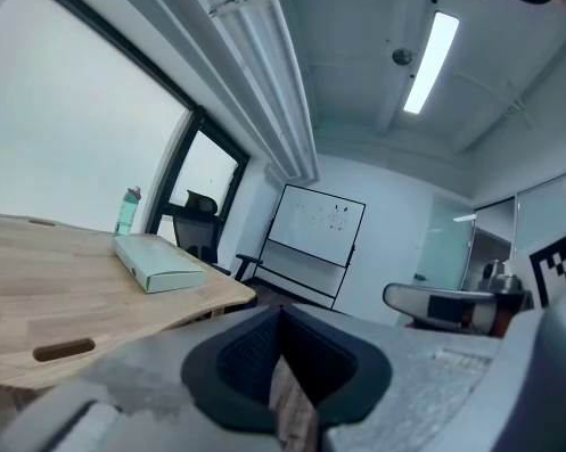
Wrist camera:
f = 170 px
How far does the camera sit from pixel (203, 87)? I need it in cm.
roughly 88.1 cm
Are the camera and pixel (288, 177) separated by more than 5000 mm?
no
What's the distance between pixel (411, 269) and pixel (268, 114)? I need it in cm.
roughly 283.6 cm
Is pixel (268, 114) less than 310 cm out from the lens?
yes
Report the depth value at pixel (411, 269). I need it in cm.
roughly 226.4 cm
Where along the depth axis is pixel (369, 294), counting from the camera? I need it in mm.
roughly 2384 mm
